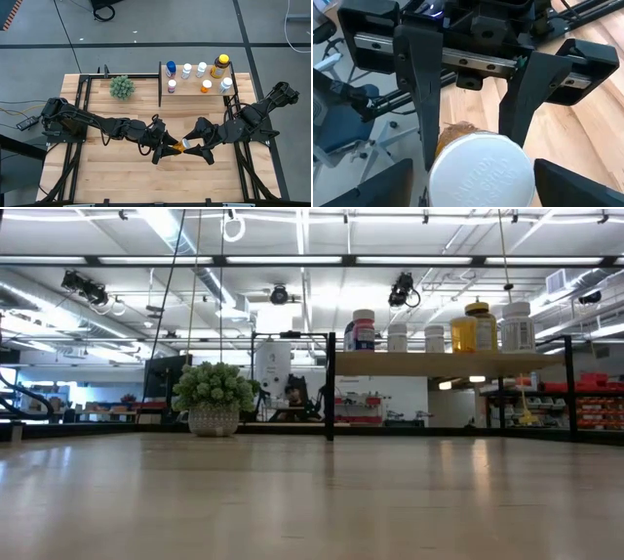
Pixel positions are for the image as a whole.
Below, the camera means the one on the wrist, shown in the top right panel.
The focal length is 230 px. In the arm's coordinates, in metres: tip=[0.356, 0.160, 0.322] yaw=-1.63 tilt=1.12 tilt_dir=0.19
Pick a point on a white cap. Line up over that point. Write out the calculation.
White cap: pixel (482, 184)
Going straight down, the gripper lands at: (476, 166)
Error right in the image ≈ 0.004 m
Error up in the image ≈ -0.012 m
Image right, in the arm's axes = (cos(yaw), sin(yaw)) = (cos(-1.63), sin(-1.63)) = (-0.059, -0.998)
Image up, in the arm's axes = (-sin(yaw), cos(yaw)) = (0.998, -0.059)
Move = error right × image right + error up × image up = 0.004 × (-0.059, -0.998) + (-0.012) × (0.998, -0.059) = (-0.012, -0.003) m
New position = tip + move = (0.356, 0.160) + (-0.012, -0.003) = (0.344, 0.157) m
Length of the move = √((-0.012)² + (-0.003)²) = 0.012 m
Lined up to begin with (within 0.02 m)? 0.012 < 0.02, so yes
